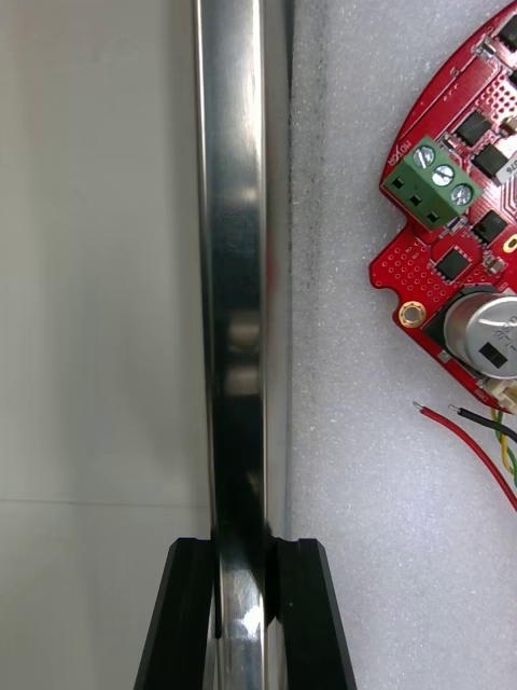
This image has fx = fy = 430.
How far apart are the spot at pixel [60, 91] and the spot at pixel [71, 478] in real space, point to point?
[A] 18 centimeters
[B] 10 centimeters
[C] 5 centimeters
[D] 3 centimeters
B
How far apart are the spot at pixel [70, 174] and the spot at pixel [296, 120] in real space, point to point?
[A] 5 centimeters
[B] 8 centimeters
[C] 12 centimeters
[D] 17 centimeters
A
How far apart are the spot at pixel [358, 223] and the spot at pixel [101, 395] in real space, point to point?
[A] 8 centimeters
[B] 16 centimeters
A
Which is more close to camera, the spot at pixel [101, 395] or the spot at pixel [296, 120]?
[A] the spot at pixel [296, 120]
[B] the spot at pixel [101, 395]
A
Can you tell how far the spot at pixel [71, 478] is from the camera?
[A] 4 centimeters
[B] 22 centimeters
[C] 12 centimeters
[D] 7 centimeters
C
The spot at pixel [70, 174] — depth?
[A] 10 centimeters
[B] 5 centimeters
A
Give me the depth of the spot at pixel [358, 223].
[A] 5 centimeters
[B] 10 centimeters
B
